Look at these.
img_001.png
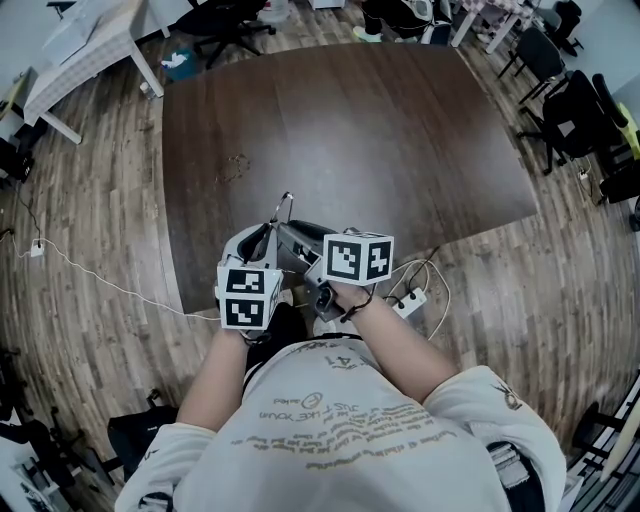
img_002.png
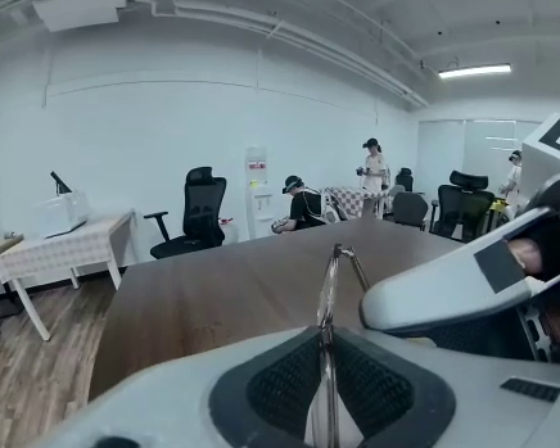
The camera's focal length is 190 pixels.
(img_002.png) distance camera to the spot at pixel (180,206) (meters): 2.24
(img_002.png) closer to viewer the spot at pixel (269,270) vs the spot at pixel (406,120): spot at pixel (269,270)
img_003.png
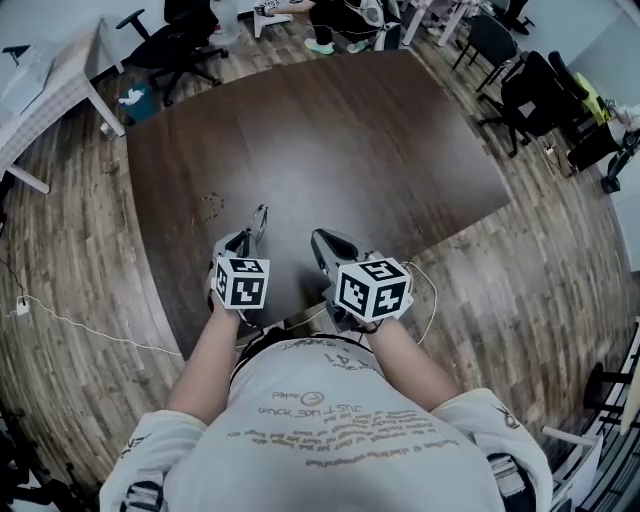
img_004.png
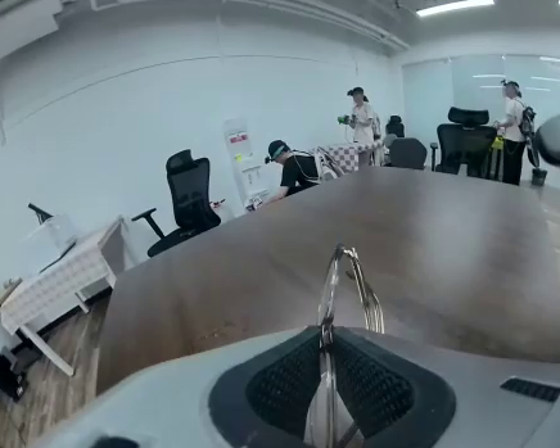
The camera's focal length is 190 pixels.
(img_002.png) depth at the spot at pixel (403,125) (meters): 3.61
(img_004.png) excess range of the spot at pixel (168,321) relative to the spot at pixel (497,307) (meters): 0.17
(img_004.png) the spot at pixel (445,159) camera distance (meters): 1.32
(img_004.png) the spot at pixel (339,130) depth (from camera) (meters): 2.92
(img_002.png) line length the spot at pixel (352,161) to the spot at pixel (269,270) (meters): 3.14
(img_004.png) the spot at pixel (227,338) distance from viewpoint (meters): 0.25
